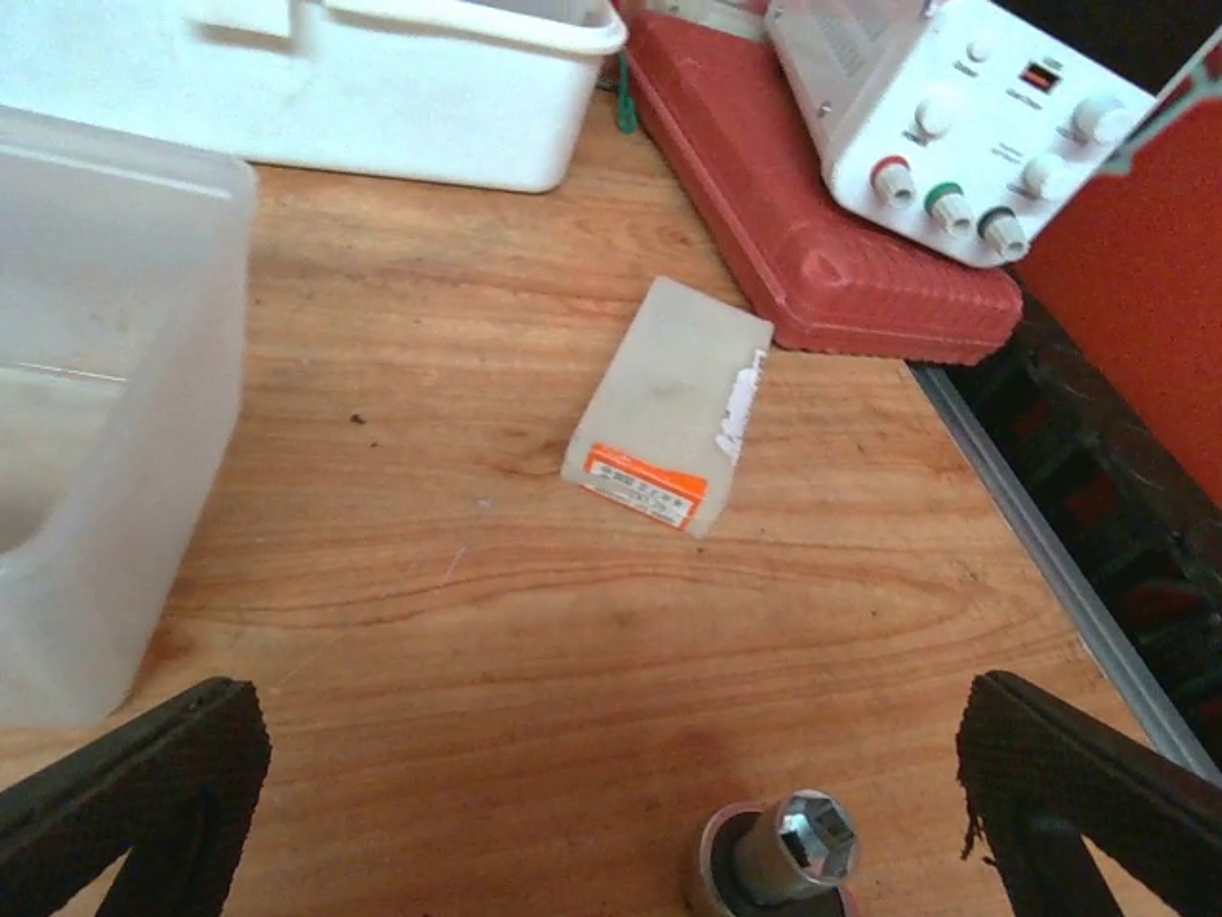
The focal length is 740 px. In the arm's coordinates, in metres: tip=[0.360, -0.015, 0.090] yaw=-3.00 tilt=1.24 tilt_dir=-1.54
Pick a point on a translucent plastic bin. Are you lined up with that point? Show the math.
Translucent plastic bin: pixel (125, 230)
Going straight down, the gripper lands at: (505, 868)
Offset right in the image ≈ -0.111 m
Offset up in the image ≈ 0.113 m
Image right, in the arm's axes = (cos(yaw), sin(yaw)) = (cos(-3.00), sin(-3.00)) = (-0.990, -0.141)
Image up, in the arm's axes = (-sin(yaw), cos(yaw)) = (0.141, -0.990)
Move = offset right × image right + offset up × image up = -0.111 × (-0.990, -0.141) + 0.113 × (0.141, -0.990) = (0.126, -0.096) m
New position = tip + move = (0.360, -0.015) + (0.126, -0.096) = (0.486, -0.111) m
Length of the move = √(0.126² + (-0.096)²) = 0.158 m
Lined up (within 0.02 m)? 0.158 ≥ 0.02, so no
